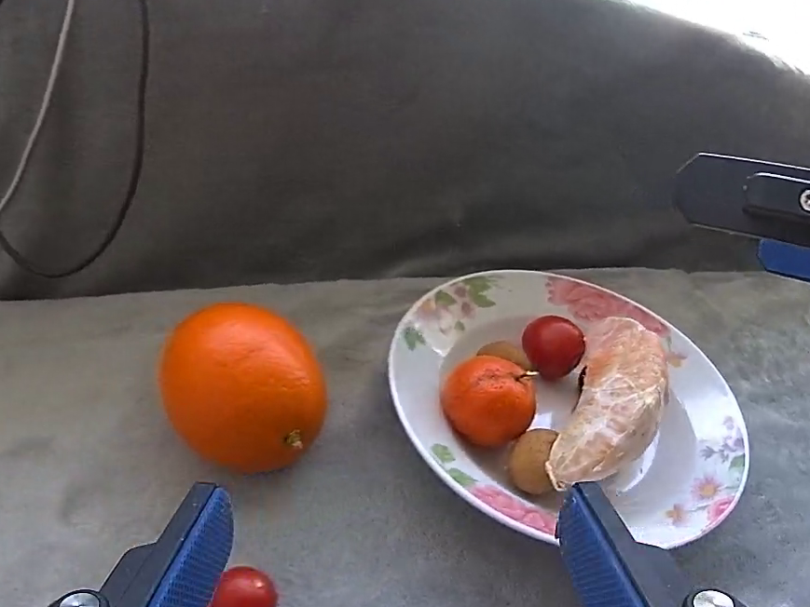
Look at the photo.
(1) If a horizontal line swept up the image from its bottom edge, which would it touch first, the small brown fruit located at (528, 454) or the cherry tomato located at (244, 601)?
Solution: The cherry tomato.
(2) Which side of the small brown fruit located at (528, 454) would I tap, right or left as seen in the image, to move it closer to the cherry tomato located at (244, 601)?
Solution: Right.
(3) Which would be the incorrect pick if the instruction was 'take the one on the left in this view', the small brown fruit located at (528, 454) or the cherry tomato located at (244, 601)?
Solution: The small brown fruit.
(4) Ranking the objects by how close they appear to the image's bottom edge, closest first, does the tangerine located at (239, 374) rank above the cherry tomato located at (244, 601)?
Solution: No.
